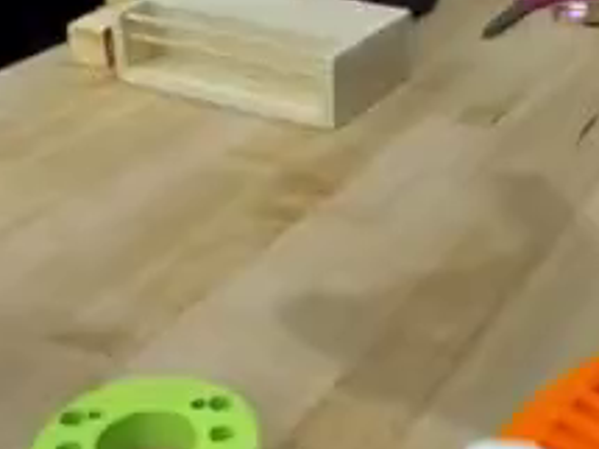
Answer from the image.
Prompt: Camera-to-spot at pixel (369, 99) range? Roughly is fine. Tell me briefly.
Response: It's 28in away.

Prompt: Next: the spot at pixel (51, 297) or the spot at pixel (263, 397), which is closer to the camera? Tell me briefly.
Response: It's the spot at pixel (263, 397).

Prompt: Which of the spot at pixel (224, 308) or the spot at pixel (374, 85) is the shorter distance from the camera? Tell me briefly.
Response: The closer one is the spot at pixel (224, 308).

Prompt: Which of these is closer to the viewer: the spot at pixel (332, 163) or the spot at pixel (84, 90)? Tell me briefly.
Response: The spot at pixel (332, 163) sits closer.

